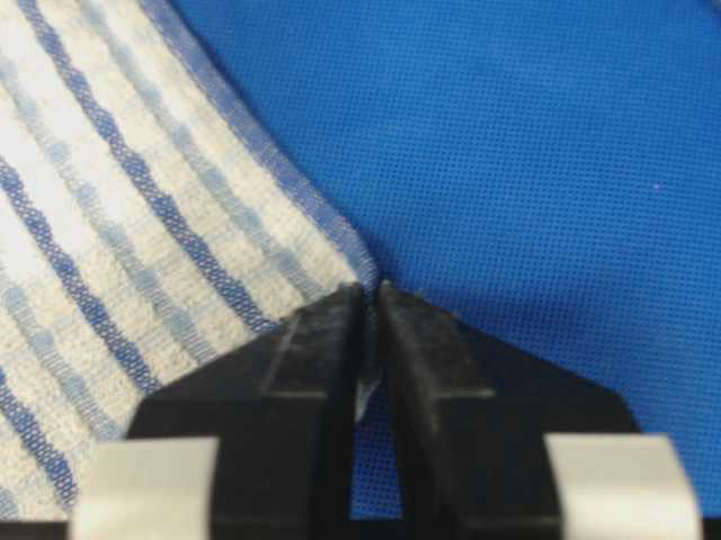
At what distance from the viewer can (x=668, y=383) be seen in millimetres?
152

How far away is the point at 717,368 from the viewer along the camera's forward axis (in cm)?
15.2

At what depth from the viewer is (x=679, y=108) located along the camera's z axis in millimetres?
163

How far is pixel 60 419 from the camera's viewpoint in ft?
0.538

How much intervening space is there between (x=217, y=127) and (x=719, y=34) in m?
0.117

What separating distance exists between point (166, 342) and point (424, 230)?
63 millimetres

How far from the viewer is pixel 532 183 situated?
6.29 inches

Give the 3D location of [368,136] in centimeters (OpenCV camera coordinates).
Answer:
(0.3, -3.2, 16.2)

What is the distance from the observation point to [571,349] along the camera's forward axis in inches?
6.18

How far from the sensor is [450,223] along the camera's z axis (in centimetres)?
15.9

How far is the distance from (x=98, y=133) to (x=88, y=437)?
71mm

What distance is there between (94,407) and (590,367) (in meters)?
0.110

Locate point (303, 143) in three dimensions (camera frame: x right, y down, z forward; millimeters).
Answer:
(-12, -32, 169)

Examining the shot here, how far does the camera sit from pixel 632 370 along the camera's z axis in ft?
0.500

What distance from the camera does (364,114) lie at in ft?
0.536

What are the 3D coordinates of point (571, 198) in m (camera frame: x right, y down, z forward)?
(0.047, -0.018, 0.159)

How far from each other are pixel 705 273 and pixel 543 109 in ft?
0.163

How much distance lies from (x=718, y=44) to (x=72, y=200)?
0.500ft
